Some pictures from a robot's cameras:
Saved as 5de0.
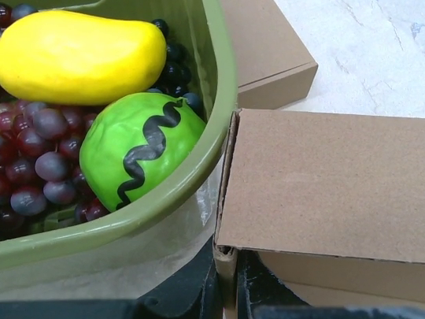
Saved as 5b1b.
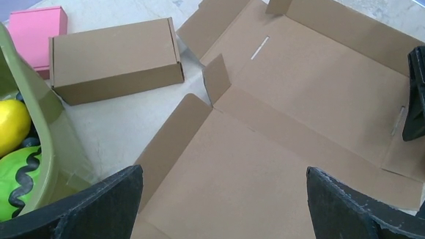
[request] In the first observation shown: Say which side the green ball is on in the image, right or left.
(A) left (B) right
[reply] A
